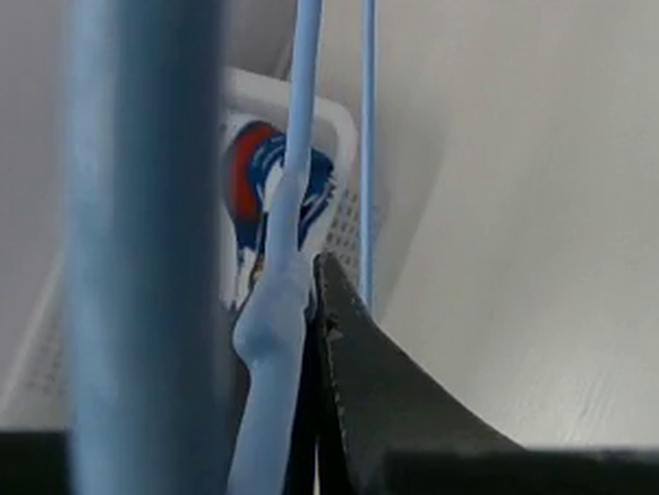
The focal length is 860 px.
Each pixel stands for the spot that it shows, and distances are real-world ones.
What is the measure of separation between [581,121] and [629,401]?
0.594 feet

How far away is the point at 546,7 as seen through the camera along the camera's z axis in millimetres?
597

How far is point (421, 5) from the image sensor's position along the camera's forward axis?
667 mm

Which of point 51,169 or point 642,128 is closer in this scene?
point 642,128

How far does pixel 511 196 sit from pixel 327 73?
0.691ft

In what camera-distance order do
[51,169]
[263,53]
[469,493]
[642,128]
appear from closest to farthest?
[469,493]
[642,128]
[51,169]
[263,53]

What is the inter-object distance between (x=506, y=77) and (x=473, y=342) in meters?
0.188

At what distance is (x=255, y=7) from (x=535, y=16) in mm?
283

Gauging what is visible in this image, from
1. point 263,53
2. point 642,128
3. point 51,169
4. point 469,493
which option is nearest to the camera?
point 469,493

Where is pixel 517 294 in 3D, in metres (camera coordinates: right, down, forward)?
(0.122, 0.029, 0.566)

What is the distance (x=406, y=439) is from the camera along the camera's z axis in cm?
7.9

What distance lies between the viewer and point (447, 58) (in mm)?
641

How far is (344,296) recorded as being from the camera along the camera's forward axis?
0.125m

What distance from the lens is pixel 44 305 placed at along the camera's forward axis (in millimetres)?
708

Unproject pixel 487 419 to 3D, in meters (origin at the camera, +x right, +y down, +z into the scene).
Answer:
(0.100, 0.108, 0.561)

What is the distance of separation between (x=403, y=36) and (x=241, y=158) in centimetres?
18.7

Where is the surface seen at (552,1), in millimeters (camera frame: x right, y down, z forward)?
(159, -175, 595)

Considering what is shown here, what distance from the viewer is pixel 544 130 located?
578 millimetres

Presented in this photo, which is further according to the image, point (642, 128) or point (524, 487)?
point (642, 128)

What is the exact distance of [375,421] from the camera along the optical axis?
0.274 ft

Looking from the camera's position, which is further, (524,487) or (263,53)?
(263,53)

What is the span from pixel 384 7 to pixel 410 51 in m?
0.054

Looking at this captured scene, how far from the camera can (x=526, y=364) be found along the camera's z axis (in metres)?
0.552
